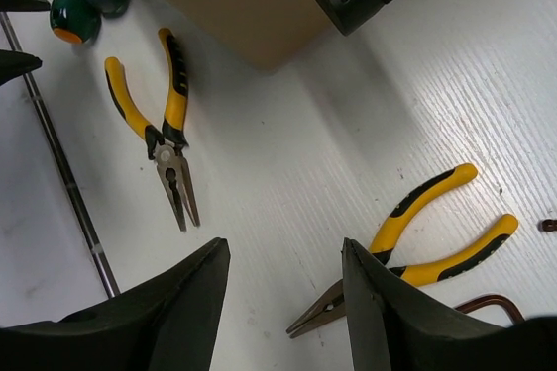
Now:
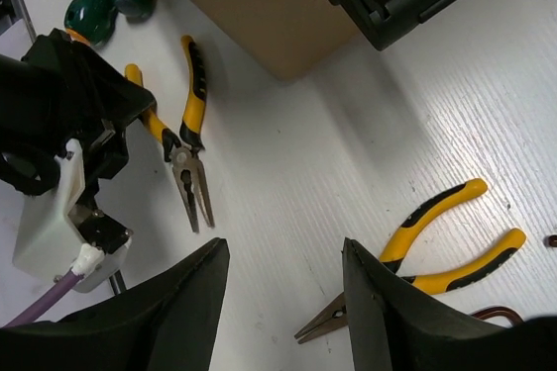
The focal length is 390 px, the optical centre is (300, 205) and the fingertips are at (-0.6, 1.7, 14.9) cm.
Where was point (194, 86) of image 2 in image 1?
[174, 81]
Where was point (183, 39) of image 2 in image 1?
[161, 32]
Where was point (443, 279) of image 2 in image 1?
[434, 268]
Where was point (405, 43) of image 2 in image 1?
[388, 24]
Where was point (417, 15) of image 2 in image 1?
out of view
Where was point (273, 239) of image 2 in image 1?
[261, 234]
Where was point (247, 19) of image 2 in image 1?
[214, 8]
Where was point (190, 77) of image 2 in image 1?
[170, 72]
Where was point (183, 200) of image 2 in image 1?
[169, 199]
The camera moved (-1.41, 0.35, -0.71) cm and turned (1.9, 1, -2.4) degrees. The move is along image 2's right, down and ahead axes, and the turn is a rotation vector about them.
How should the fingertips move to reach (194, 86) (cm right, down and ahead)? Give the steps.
Match in image 1: (174, 81)
Lens distortion: small
Without the rotation = (174, 81) rotated by (-1.9, -1, 2.4) degrees = (173, 89)
Shift in x = 173 - 194 = -21 px
Pixels from centre = 173 - 300 = -127 px
Depth = (focal length · move right - pixels from centre · move ahead) / shift = (390 · (-1.41) - (-127) · (-0.71)) / (-21) = (-549.9 - 90.17) / (-21) = -640.07 / (-21) = 30.5 cm
Right of the camera = (x - centre x) · depth / focal length = (194 - 300) · 30.5 / 390 = -8.3 cm
Down from the camera = (y - centre y) · depth / focal length = (86 - 205) · 30.5 / 390 = -9.3 cm
Offset = (right, down, depth) - fingertips = (-8.3, -9.3, 30.5) - (-0.6, 1.7, 14.9) = (-7.7, -11.0, 15.6) cm
Between the fingers? no
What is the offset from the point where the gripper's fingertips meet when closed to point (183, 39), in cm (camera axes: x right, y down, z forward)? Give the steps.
Match in image 1: (161, 32)
Lens distortion: small
Without the rotation = (161, 32) rotated by (-1.9, -1, 2.4) degrees = (162, 41)
Shift in x = 162 - 183 = -21 px
Pixels from centre = 162 - 300 = -138 px
Depth = (focal length · move right - pixels from centre · move ahead) / shift = (390 · (-1.41) - (-138) · (-0.71)) / (-21) = (-549.9 - 97.98) / (-21) = -647.88 / (-21) = 30.9 cm
Right of the camera ≈ -9.4 cm
Down from the camera ≈ -13.4 cm
Offset = (right, down, depth) - fingertips = (-9.4, -13.4, 30.9) - (-0.6, 1.7, 14.9) = (-8.8, -15.1, 16.0) cm
Between the fingers? no
